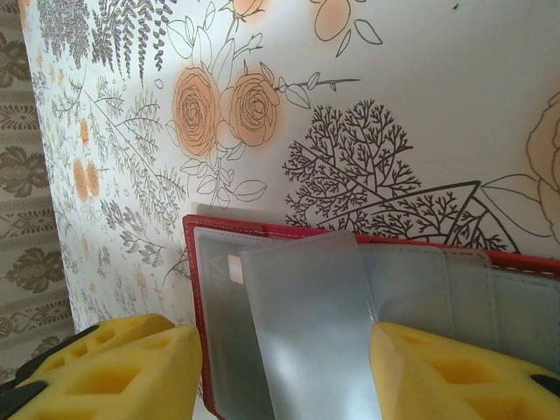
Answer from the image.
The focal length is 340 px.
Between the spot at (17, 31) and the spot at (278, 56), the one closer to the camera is the spot at (278, 56).
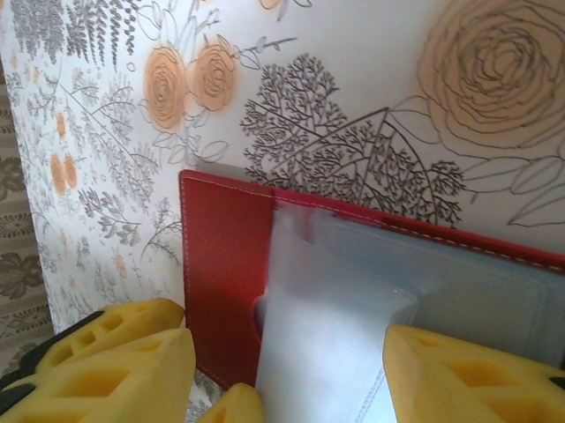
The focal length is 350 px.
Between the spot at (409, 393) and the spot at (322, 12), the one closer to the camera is the spot at (409, 393).
